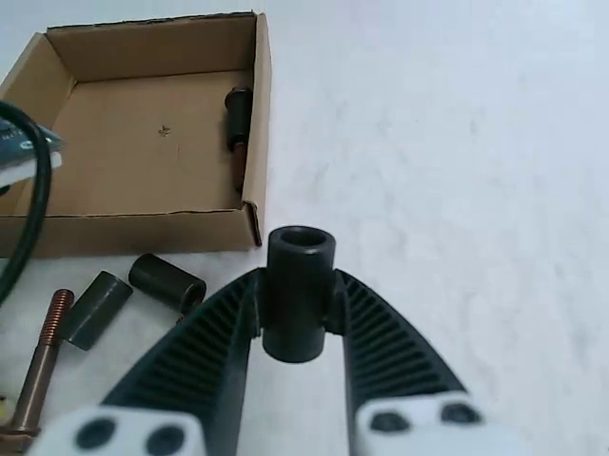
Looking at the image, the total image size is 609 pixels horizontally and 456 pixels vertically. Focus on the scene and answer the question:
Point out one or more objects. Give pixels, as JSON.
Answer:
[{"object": "black sleeve", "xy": [300, 249]}]

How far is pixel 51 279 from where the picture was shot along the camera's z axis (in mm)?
236

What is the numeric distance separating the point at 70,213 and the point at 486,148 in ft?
0.846

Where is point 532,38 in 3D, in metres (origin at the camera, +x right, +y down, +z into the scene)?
(0.173, -0.150, 0.340)

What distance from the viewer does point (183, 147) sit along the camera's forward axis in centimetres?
28.6

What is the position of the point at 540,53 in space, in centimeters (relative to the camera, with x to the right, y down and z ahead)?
(17.3, -13.3, 32.8)

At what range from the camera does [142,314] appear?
219 mm

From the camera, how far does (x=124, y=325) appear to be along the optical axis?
8.51 inches

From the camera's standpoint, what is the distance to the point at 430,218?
0.793ft

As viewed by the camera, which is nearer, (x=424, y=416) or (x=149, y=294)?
(x=424, y=416)

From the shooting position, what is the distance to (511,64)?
1.055 ft

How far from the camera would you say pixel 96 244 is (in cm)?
22.3

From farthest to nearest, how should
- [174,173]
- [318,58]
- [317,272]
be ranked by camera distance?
[318,58] > [174,173] > [317,272]

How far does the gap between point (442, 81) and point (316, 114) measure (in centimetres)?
9.7

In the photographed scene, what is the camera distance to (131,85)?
322mm

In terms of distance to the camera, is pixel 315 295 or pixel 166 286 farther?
pixel 166 286

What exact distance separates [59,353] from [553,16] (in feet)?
1.407

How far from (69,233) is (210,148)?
104 mm
